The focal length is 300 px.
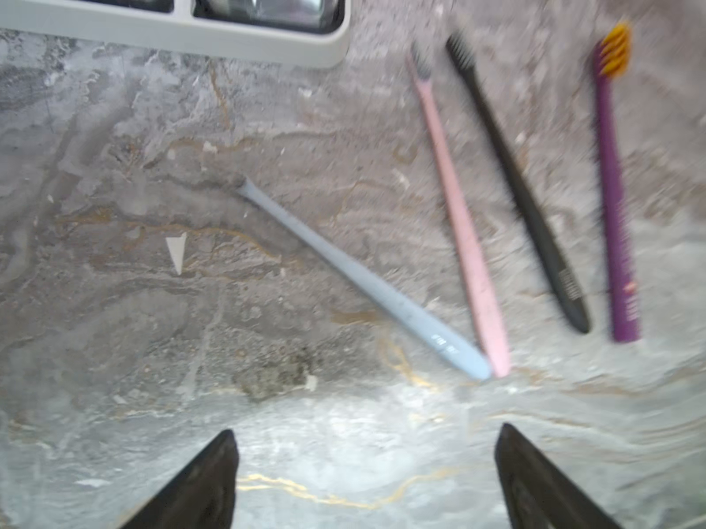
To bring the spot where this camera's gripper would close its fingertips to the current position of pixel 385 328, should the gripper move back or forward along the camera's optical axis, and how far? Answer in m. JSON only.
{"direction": "forward", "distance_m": 0.068}

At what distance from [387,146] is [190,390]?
158mm

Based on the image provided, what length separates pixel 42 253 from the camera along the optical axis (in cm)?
14.8

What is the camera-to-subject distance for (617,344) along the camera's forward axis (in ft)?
0.578

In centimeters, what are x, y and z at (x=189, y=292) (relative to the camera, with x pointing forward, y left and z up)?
(15.4, 8.1, -1.3)

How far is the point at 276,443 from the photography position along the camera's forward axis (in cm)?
15.4

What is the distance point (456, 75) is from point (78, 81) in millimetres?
196

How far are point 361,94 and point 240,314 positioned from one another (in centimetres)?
12.9

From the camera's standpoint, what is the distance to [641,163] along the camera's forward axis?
18.3 centimetres

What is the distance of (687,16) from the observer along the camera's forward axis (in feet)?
0.627

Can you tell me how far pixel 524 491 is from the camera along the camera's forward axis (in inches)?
2.95

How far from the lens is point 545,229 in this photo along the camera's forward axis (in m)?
0.166

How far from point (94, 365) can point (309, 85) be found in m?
0.170

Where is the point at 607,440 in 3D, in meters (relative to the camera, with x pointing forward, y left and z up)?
(0.173, -0.158, -0.102)

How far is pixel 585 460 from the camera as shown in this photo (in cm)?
17.1

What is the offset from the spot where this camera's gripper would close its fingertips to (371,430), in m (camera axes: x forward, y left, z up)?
(0.065, -0.006, -0.032)

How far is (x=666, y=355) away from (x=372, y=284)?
197 mm

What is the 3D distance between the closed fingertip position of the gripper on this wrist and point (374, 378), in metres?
0.067

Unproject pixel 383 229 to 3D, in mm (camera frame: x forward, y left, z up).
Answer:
(165, -17, 18)

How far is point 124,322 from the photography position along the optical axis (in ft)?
0.492

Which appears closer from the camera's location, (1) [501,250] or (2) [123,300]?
(2) [123,300]

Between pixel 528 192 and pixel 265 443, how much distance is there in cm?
19.3

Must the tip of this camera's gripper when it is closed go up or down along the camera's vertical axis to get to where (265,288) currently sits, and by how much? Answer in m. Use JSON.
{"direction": "up", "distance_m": 0.040}
